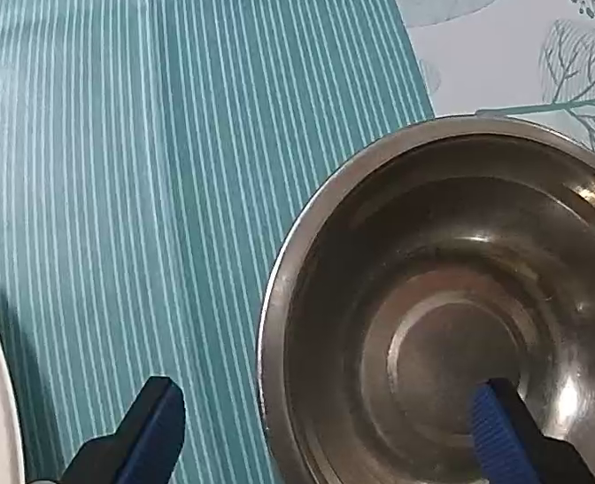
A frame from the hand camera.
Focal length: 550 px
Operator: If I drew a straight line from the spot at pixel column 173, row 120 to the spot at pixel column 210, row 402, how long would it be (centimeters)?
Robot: 10.6
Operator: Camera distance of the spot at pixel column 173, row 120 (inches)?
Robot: 8.1
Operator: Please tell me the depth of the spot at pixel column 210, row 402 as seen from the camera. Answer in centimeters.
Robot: 17.7
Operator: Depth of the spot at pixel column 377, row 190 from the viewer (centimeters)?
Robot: 15.9
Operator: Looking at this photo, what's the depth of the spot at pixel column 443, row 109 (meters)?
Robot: 0.220
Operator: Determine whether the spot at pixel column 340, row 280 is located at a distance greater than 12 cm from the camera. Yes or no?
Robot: yes
